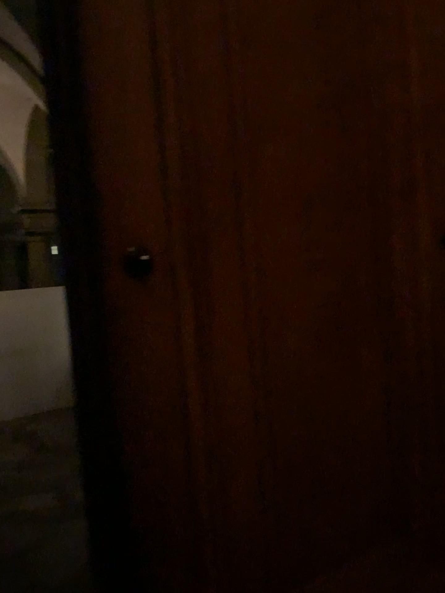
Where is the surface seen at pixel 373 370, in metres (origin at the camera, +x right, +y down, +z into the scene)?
(0.43, 0.23, 1.38)

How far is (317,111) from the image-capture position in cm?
126

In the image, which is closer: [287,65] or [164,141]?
[164,141]

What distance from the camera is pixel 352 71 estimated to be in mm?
1342

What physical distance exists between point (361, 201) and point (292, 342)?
454 millimetres

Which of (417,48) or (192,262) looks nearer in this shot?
(192,262)

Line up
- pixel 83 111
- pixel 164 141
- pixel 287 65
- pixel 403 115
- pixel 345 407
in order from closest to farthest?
pixel 83 111, pixel 164 141, pixel 287 65, pixel 345 407, pixel 403 115

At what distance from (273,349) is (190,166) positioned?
47 centimetres

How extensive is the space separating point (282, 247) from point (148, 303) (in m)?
0.39

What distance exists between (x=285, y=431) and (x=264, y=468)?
0.37ft

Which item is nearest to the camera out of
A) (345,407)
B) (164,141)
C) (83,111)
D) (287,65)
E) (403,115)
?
(83,111)

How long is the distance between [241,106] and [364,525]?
1.15 m

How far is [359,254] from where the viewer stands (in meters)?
1.35

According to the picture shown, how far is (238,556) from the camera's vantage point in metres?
1.13

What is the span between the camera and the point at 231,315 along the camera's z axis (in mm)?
1081

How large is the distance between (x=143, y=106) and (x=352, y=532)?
1.20m

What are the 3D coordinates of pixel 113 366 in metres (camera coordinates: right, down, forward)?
(-0.21, 0.15, 0.94)

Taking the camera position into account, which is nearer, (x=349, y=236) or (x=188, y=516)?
(x=188, y=516)

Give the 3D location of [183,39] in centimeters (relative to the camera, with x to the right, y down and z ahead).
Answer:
(-8, -51, 99)

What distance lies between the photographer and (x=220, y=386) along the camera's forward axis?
3.51 feet

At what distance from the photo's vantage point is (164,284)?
39.1 inches

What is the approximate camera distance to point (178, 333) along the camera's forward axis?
1.00 meters

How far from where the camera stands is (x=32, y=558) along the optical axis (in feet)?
12.7
